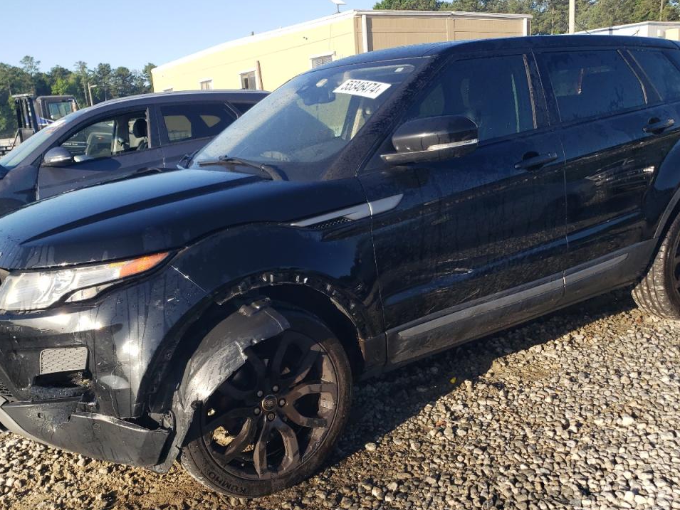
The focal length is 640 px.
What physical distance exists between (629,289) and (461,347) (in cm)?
162

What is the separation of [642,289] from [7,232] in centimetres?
381

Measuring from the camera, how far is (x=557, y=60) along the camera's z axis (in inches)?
152

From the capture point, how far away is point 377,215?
2.96 m

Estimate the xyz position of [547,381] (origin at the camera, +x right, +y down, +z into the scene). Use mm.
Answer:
(1210, 738, 3687)

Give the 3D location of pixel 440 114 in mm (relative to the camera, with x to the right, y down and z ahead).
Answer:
(530, -738, 3402)

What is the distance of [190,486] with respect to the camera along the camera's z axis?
294cm

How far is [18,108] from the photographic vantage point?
24233 millimetres

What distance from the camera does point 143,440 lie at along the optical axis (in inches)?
95.9

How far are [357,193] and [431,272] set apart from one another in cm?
56

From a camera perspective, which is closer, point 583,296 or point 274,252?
point 274,252

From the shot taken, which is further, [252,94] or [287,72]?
[287,72]

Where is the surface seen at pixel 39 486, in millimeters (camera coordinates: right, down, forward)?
(-1447, 1115, 3028)

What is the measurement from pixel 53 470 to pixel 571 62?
372cm

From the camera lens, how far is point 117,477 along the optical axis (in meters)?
3.06

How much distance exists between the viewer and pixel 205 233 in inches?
103

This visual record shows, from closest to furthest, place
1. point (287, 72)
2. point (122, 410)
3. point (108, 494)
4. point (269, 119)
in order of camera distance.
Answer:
point (122, 410) < point (108, 494) < point (269, 119) < point (287, 72)

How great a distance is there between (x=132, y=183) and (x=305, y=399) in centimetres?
140

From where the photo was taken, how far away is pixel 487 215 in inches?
130

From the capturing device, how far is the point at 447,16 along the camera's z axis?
27.5m

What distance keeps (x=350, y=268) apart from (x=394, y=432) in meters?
0.96

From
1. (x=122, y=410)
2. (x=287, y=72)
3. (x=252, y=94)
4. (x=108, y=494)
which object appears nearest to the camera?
(x=122, y=410)

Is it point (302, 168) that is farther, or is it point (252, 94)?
point (252, 94)
